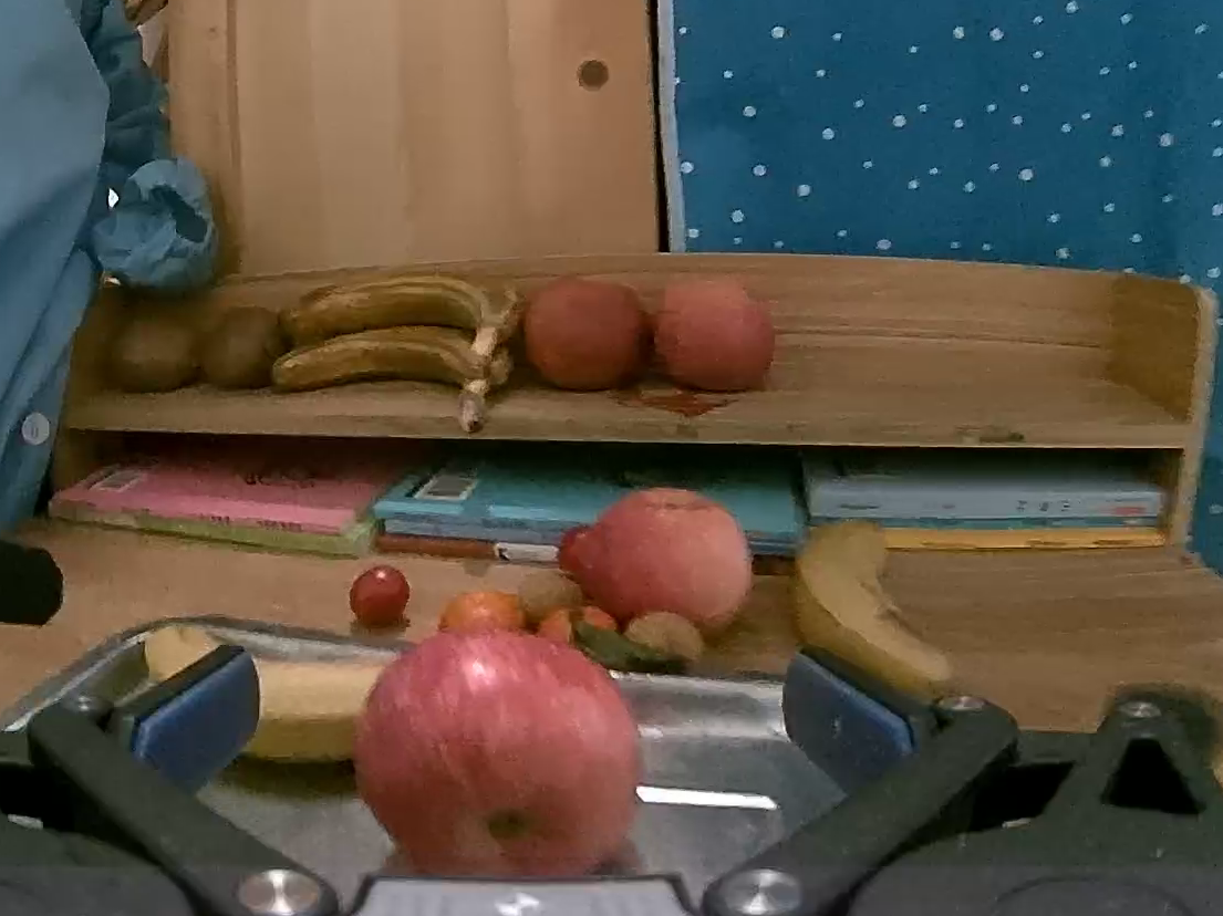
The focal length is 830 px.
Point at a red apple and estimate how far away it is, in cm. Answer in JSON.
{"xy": [497, 758], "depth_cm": 16.4}
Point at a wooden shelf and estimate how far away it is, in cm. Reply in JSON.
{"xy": [901, 398], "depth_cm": 38.9}
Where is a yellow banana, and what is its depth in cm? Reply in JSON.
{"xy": [292, 719], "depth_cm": 23.1}
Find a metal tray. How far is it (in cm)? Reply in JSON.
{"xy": [724, 725], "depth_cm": 24.1}
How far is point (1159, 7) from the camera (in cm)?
33.1
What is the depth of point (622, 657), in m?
0.267
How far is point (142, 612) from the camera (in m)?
0.349
